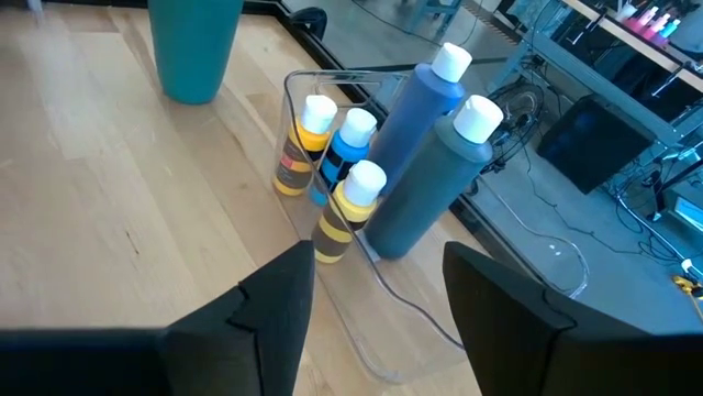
the white cap near (453, 59) side relative to gripper (left/right) = Right.
the blue bottle near (347, 150) L/R of the fingertips = Left.
sensor-to-white cap near (453, 59) distance = 295 millimetres.
end effector to the blue bottle near (347, 150) axial = 203 millimetres.
Tool tip up/down in camera frame to the white cap near (453, 59) = Up.
